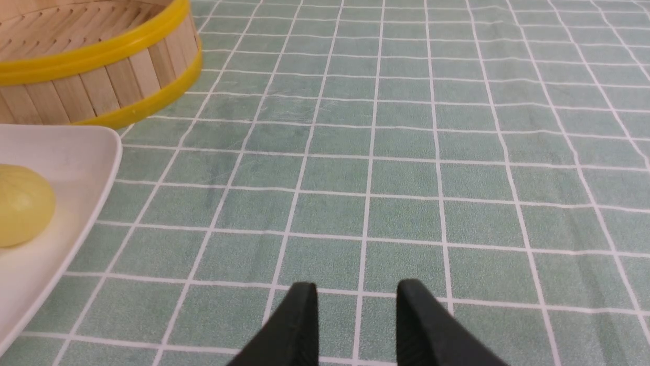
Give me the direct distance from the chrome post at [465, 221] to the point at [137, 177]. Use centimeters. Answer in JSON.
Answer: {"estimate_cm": null}
Point to a plate. Answer in JSON.
Answer: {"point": [95, 169]}
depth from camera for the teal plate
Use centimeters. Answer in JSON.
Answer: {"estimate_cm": null}
